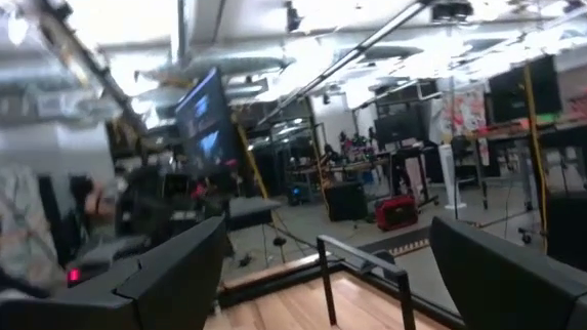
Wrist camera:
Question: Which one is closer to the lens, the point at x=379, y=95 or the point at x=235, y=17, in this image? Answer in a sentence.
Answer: Between the point at x=379, y=95 and the point at x=235, y=17, the lens is nearest to the point at x=235, y=17.

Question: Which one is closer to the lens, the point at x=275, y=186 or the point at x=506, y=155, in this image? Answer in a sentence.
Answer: Between the point at x=275, y=186 and the point at x=506, y=155, the lens is nearest to the point at x=506, y=155.

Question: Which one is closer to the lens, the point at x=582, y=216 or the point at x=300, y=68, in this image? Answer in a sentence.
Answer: Between the point at x=582, y=216 and the point at x=300, y=68, the lens is nearest to the point at x=582, y=216.

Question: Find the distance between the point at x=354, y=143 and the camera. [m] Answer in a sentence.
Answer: Relative to the camera, the point at x=354, y=143 sits at a depth of 4.84 m.

